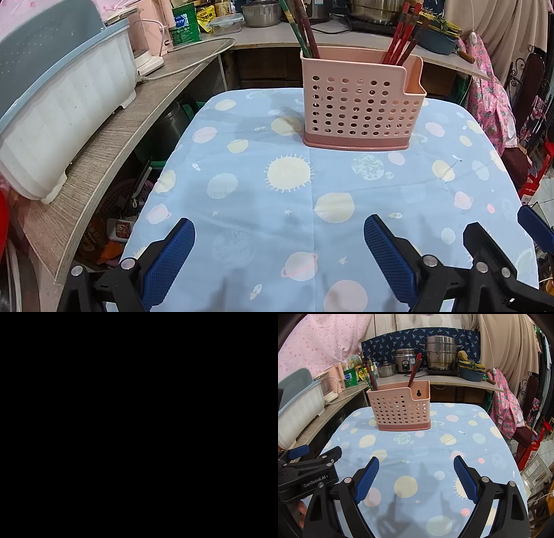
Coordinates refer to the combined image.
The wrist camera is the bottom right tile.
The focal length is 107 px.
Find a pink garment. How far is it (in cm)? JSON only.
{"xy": [505, 407], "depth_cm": 67.4}
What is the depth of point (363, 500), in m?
0.181
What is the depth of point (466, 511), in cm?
15.0
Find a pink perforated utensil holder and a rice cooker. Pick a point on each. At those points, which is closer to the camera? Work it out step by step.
Pink perforated utensil holder: pixel (400, 408), depth ≈ 30.5 cm
Rice cooker: pixel (406, 360), depth ≈ 84.0 cm
Comparison: 30.5 < 84.0
Closer: pink perforated utensil holder
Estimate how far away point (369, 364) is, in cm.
28.1
